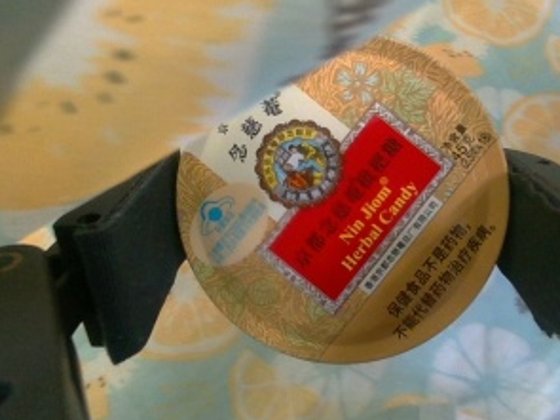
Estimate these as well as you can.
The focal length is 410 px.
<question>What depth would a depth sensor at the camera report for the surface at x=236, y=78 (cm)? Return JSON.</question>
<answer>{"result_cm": 18.0}</answer>
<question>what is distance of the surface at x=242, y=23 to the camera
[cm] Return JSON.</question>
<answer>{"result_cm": 19.1}</answer>
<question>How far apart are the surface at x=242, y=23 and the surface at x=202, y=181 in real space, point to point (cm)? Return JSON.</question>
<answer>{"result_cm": 13.4}</answer>
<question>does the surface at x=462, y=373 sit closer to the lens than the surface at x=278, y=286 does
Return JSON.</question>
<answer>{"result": false}</answer>
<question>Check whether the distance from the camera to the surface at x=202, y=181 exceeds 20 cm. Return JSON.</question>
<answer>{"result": false}</answer>
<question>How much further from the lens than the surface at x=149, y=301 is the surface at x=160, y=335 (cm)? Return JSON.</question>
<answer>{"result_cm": 5.5}</answer>
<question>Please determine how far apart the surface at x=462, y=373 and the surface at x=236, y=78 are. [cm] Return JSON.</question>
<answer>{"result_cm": 14.6}</answer>
